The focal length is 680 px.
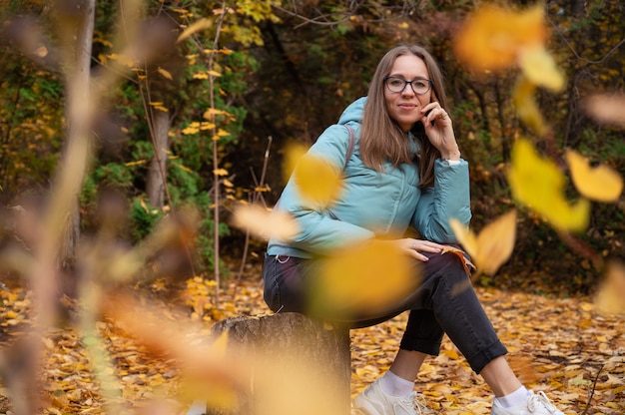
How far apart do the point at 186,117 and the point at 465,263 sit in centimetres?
472

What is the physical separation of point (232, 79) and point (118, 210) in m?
1.81

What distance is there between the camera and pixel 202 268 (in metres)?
6.14

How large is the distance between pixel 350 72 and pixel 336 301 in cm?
540

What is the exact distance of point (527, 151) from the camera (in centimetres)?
78

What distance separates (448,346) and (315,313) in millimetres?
2328

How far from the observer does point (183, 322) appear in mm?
5090

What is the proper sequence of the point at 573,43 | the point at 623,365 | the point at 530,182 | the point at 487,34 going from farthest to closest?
the point at 573,43 → the point at 623,365 → the point at 487,34 → the point at 530,182

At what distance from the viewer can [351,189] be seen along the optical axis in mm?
2352

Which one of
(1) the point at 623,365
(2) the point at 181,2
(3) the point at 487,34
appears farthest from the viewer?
(2) the point at 181,2

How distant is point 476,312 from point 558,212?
1344 mm

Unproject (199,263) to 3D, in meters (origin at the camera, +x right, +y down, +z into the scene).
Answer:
(-1.02, 0.51, 6.09)

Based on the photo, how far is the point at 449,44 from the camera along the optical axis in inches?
273

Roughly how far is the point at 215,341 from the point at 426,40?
17.2 feet

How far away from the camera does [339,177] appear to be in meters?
2.35

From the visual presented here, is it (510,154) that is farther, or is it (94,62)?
(510,154)

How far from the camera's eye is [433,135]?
2.42 metres

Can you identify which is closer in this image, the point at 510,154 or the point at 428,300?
the point at 428,300

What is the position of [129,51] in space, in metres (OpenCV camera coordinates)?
(-1.39, -1.19, 5.15)

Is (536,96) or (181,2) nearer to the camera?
(181,2)

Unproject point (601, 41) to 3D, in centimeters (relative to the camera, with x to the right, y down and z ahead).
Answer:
(280, -161, 655)

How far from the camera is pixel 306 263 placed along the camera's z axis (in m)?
2.24

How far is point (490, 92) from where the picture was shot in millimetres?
7457
